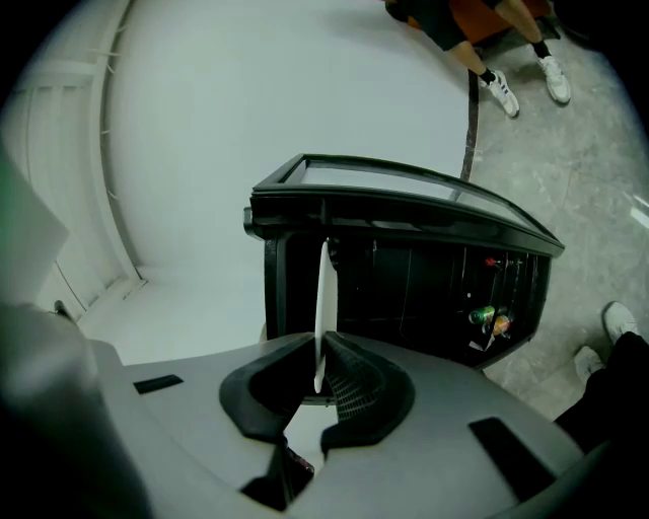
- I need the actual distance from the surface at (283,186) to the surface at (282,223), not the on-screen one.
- 1.8 inches
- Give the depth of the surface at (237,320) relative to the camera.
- 34.3 inches
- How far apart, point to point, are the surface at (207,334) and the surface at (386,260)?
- 42.0 inches
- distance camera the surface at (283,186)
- 6.4 inches
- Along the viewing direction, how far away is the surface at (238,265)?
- 37.9 inches
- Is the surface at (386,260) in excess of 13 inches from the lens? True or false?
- True
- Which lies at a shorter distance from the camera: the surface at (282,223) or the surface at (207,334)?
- The surface at (282,223)
